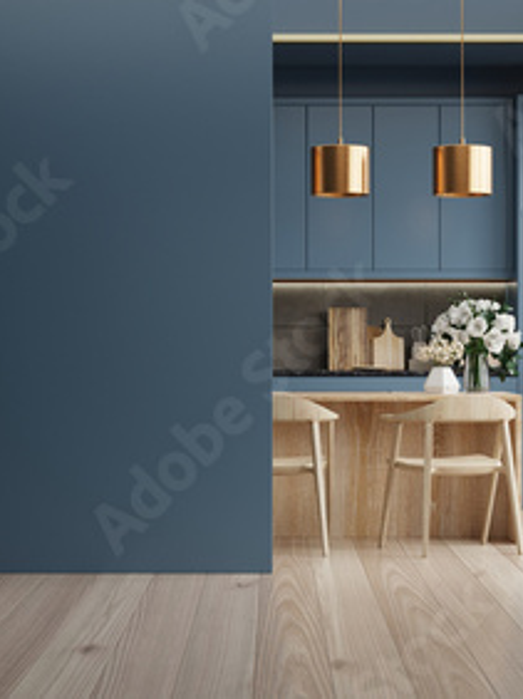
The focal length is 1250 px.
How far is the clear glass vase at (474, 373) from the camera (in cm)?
660.9
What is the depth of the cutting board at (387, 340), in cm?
870.3
